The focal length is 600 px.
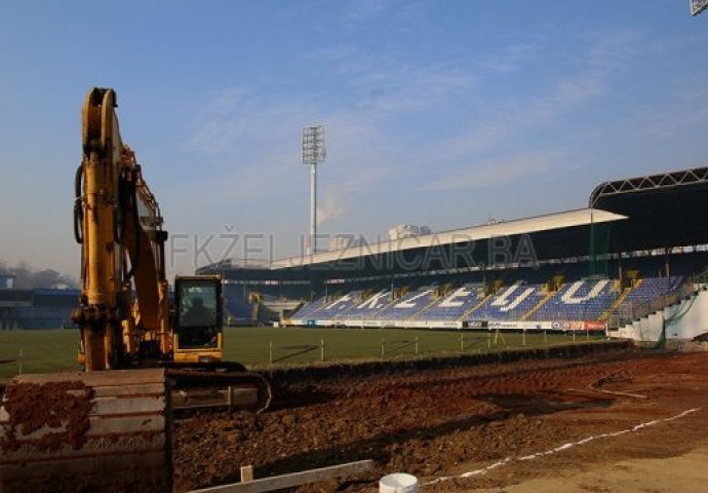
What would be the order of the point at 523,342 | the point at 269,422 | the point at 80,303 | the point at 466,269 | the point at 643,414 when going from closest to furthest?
the point at 80,303
the point at 269,422
the point at 643,414
the point at 523,342
the point at 466,269

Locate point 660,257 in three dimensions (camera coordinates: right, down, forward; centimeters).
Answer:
(2762, 97, 5425)

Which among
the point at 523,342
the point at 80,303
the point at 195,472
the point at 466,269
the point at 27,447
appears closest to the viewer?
the point at 27,447

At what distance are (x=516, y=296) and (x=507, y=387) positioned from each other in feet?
131

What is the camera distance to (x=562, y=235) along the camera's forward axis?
53312 millimetres

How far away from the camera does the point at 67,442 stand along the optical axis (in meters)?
5.72

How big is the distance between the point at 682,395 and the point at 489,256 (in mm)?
47312

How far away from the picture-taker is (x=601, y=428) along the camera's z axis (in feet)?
38.8

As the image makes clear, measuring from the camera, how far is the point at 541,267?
209 feet

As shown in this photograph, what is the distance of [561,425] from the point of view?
12070 mm

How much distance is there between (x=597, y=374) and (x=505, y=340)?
16494 millimetres

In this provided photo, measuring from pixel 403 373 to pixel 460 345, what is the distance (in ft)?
36.4

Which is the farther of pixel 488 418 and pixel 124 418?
pixel 488 418

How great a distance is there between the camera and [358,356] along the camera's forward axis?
27.5m

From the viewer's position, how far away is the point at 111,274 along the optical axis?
6.92 meters

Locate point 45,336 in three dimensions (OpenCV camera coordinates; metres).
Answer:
(-22.53, 6.56, 43.97)

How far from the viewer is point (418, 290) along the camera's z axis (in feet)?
240

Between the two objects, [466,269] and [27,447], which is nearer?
[27,447]

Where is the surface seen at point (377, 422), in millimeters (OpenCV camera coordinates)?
(456, 3475, 11883)

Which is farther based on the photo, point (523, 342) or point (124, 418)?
point (523, 342)

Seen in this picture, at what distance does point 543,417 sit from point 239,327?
60.3 m

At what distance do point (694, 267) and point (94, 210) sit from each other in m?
53.8

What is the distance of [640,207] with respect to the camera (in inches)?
1615
